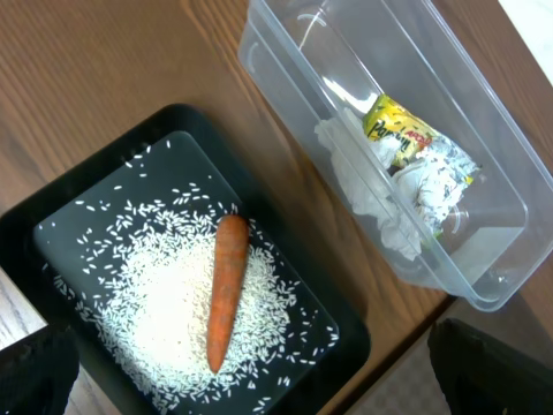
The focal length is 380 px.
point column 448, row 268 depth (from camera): 0.29 meters
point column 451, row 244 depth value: 0.40 meters
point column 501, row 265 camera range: 0.33 meters
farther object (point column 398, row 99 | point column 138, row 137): point column 398, row 99
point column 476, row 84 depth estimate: 0.33 meters
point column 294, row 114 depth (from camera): 0.34 meters
